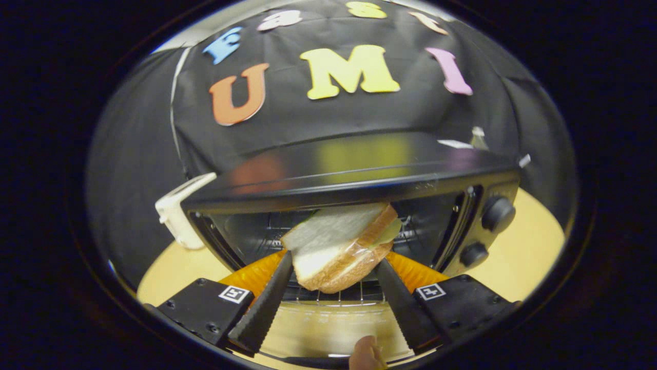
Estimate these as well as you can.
- Give the depth of point <386, 183> relative to the camera.
- Approx. 9.3 centimetres.
- Say the depth of point <265, 270>.
- Approx. 10.9 centimetres.
- Estimate the camera's range to point <286, 249>.
- Approx. 15.0 centimetres.
- Tell me the distance between the camera and point <413, 80>.
- Approx. 45.6 centimetres.
- At what distance from the camera does point <445, 115> appear?
- Approx. 48.5 centimetres.
- I'd like the distance from the camera to point <291, 99>.
- Approx. 53.5 centimetres.
